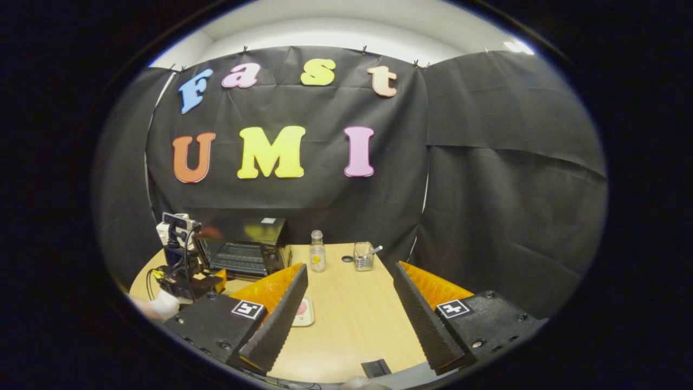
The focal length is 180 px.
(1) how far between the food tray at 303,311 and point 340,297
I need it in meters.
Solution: Roughly 0.135 m in a straight line.
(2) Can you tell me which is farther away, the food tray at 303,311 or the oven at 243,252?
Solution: The oven is more distant.
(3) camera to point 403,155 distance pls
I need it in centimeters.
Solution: 94.7 cm or so.
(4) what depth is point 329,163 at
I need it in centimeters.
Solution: Looks like 86.2 cm.
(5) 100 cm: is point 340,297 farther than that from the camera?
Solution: No.
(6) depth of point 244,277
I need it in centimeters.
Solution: Approximately 49.3 cm.
